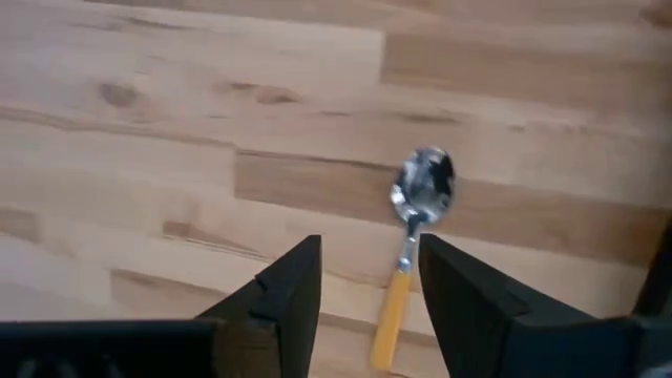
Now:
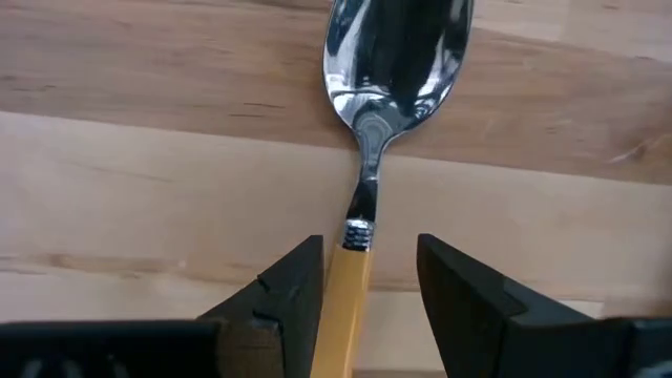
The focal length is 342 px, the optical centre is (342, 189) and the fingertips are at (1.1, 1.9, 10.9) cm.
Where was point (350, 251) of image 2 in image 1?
[400, 274]
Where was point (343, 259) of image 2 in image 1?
[394, 279]
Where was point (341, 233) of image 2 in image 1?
[394, 266]
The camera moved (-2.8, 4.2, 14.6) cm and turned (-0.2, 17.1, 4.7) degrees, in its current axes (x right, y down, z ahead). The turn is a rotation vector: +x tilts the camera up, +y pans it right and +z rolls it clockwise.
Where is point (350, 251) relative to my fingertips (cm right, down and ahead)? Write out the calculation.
Same point in image 1: (400, 274)
Lens distortion: too large to triangulate
Depth by eye ≈ 12.0 cm
Right of the camera = (x - centre x) * depth / focal length = (350 - 342) * 12.0 / 342 = 0.3 cm
Down from the camera = (y - centre y) * depth / focal length = (251 - 189) * 12.0 / 342 = 2.2 cm
Offset = (right, down, depth) - fingertips = (0.3, 2.2, 12.0) - (1.1, 1.9, 10.9) = (-0.8, 0.3, 1.1) cm
Would closing now pinch that exact spot? maybe
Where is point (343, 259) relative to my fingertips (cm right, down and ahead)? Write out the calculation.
Same point in image 1: (394, 279)
Lens distortion: too large to triangulate
Depth by eye ≈ 12.0 cm
Right of the camera = (x - centre x) * depth / focal length = (343 - 342) * 12.0 / 342 = 0.0 cm
Down from the camera = (y - centre y) * depth / focal length = (259 - 189) * 12.0 / 342 = 2.5 cm
Offset = (right, down, depth) - fingertips = (0.0, 2.5, 12.0) - (1.1, 1.9, 10.9) = (-1.1, 0.6, 1.1) cm
Would closing now pinch that exact spot? maybe
